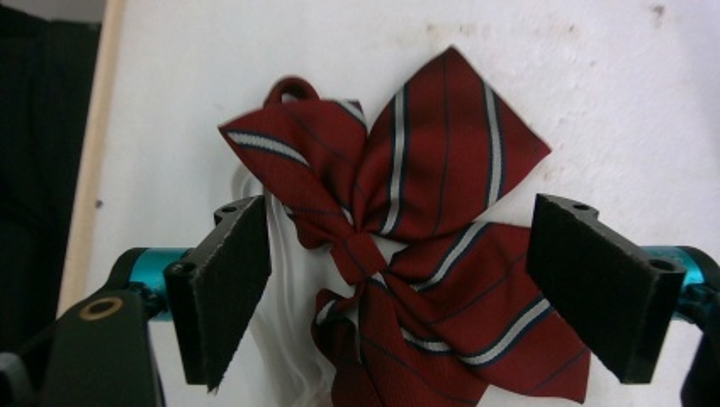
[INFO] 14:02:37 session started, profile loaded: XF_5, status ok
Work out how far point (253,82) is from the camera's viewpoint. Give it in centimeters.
16.1

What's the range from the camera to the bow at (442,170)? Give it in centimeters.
14.3

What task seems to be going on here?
The gripper seems to be positioned to pick up the item lying between its jaws.

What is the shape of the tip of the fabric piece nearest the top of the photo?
Pointed, like a corner

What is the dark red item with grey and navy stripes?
It is a fabric bow, like a bow tie.

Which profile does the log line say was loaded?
XF_5

